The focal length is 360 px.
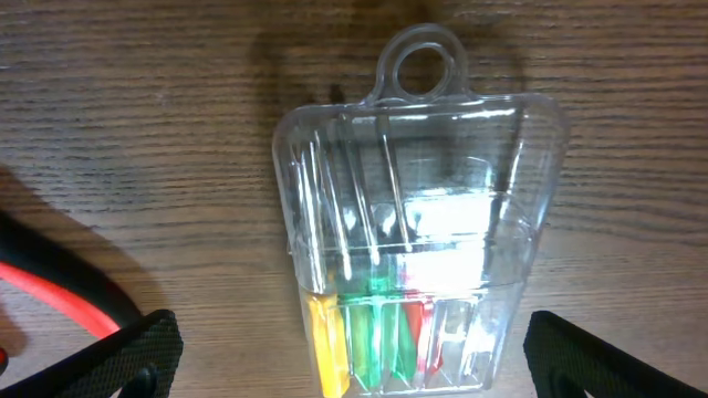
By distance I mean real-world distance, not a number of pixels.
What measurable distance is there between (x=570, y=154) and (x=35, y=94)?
0.152 m

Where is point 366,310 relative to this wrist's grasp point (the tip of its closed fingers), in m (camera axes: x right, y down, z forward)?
(0.006, 0.003, 0.025)

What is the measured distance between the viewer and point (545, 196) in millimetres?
118

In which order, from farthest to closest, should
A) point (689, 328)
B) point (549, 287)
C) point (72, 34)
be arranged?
point (689, 328) > point (549, 287) > point (72, 34)

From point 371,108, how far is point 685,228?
0.412 ft

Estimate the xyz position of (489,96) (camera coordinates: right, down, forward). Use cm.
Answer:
(3.9, -2.8, 10.0)

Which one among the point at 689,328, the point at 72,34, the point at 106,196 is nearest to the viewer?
the point at 72,34

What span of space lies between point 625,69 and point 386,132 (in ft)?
0.221

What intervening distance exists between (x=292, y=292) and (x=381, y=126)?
0.236 ft

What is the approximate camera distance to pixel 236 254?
12.4 cm

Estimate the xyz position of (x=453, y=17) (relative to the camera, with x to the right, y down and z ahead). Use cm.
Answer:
(2.5, -4.5, 8.8)

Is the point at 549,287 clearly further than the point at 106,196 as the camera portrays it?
Yes

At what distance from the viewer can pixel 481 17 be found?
0.089m

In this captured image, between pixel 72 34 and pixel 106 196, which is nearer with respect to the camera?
pixel 72 34

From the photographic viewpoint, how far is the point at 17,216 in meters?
0.111

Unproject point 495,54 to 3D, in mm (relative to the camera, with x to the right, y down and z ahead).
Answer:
(38, -37, 93)

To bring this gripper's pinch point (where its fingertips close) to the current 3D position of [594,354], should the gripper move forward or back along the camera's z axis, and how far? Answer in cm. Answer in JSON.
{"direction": "back", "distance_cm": 2.5}

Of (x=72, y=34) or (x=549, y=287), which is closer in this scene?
(x=72, y=34)

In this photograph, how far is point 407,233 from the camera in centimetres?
11.8

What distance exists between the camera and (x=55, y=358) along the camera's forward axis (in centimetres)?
14.8

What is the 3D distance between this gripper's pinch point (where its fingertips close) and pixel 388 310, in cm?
3.1

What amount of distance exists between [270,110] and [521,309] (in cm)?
12.6

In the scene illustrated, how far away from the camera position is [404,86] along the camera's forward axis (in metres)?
0.096

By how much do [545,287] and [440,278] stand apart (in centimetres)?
5.0

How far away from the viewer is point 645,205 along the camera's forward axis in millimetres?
123

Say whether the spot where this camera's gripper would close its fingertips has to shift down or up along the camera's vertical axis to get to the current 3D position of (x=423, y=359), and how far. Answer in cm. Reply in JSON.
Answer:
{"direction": "down", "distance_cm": 2.6}

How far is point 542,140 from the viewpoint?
10.8 cm
